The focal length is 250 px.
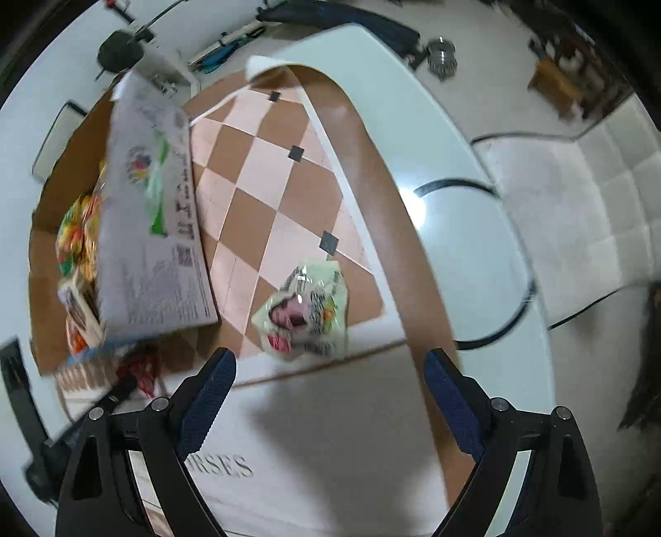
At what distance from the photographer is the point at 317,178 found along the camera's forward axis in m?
0.198

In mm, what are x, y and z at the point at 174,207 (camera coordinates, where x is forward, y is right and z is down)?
(193, -138, -66)

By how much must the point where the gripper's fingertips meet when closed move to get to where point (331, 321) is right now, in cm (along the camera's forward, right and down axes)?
(6.3, 0.1, -0.6)

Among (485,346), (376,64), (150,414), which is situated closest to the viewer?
(150,414)

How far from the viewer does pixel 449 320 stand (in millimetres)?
177

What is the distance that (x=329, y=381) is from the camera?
0.190 m

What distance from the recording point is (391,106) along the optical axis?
7.50 inches

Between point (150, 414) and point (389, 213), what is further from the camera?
point (389, 213)

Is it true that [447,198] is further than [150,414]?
Yes

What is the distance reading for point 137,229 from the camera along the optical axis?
0.494 ft

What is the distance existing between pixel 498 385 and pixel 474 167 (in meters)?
0.186

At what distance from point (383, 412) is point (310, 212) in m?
0.170

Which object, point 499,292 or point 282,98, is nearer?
point 499,292

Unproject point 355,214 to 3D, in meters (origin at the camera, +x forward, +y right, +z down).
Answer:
(0.191, 0.020, -0.051)

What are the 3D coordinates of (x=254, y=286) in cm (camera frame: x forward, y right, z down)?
(20.6, -6.2, 0.5)

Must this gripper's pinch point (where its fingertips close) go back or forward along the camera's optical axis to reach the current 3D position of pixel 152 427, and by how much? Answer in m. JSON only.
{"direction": "back", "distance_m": 0.074}

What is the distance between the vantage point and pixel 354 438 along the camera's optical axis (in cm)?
18.4

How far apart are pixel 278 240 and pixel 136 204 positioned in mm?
124

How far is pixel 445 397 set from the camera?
8.6 cm

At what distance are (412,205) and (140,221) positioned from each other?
0.703 ft

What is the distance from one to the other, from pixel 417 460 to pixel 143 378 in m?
0.307

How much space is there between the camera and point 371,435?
0.181 m

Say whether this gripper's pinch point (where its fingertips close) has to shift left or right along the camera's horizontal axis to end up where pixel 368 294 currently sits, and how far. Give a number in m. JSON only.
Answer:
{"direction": "right", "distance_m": 0.029}

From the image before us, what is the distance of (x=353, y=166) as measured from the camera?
0.193m

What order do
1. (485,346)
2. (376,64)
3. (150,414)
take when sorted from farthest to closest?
(376,64) → (485,346) → (150,414)

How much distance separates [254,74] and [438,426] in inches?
15.18

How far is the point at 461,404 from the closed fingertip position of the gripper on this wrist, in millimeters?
73
